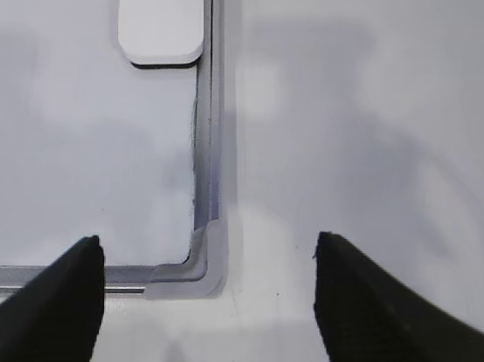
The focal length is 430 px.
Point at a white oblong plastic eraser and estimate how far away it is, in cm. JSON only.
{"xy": [162, 19], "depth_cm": 30.9}
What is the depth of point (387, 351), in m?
0.079
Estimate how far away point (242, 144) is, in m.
0.319
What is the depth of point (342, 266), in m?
0.100
